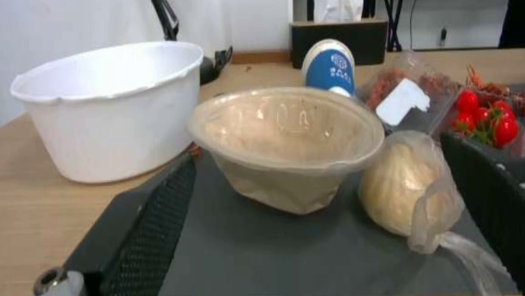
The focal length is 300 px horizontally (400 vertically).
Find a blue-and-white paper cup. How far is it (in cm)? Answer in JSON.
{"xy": [329, 63], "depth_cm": 43.1}
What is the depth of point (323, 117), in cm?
33.4
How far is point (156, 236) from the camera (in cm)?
9.0
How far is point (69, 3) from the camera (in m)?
0.764
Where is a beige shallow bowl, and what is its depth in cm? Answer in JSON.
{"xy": [286, 144], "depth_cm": 34.8}
